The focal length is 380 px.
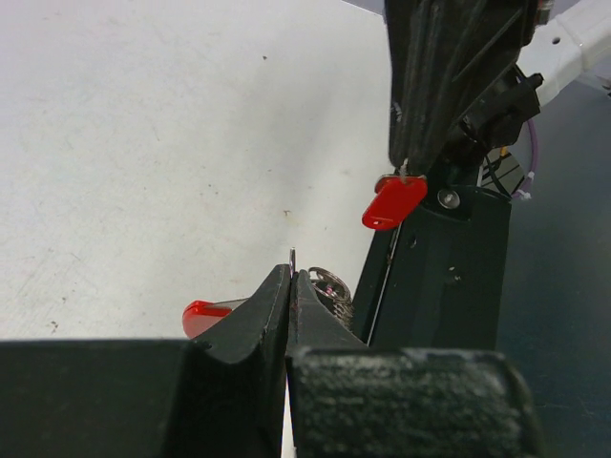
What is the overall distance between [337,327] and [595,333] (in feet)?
1.633

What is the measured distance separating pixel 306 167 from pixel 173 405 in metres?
0.461

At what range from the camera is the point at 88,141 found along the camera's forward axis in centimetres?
45.2

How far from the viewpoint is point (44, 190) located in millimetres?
418

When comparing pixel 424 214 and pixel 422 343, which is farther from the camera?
pixel 424 214

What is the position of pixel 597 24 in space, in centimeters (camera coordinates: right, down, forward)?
(25.9, -18.5, 32.9)

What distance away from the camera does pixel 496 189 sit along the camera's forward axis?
509mm

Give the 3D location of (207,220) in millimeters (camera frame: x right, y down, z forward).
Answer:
(-110, -14, 430)

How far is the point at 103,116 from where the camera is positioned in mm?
470

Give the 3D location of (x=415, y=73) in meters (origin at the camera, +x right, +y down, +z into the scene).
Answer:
(0.046, -0.066, 0.154)

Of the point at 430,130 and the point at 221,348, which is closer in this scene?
the point at 221,348

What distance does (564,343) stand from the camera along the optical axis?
0.429 meters

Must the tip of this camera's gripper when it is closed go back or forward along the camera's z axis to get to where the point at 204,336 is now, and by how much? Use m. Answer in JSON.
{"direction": "back", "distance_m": 0.068}

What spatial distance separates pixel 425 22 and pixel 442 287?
345mm

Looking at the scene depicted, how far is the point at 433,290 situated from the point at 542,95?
0.231 meters

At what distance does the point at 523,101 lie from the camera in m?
0.373

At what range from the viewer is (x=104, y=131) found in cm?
46.1

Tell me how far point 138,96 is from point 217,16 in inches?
7.77

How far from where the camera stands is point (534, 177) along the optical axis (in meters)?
0.528

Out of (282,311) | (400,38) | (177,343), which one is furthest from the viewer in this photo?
(400,38)

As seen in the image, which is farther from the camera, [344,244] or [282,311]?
[344,244]

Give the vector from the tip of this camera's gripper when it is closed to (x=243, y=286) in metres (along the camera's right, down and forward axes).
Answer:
(-0.059, 0.040, 0.254)

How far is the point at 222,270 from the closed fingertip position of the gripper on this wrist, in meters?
0.272

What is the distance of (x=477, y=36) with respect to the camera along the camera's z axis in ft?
0.468

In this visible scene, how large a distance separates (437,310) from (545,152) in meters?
0.322

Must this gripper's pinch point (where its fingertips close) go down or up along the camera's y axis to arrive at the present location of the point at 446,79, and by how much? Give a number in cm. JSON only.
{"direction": "up", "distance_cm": 7.7}

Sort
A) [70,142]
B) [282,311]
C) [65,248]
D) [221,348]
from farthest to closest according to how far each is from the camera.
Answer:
[70,142]
[65,248]
[282,311]
[221,348]
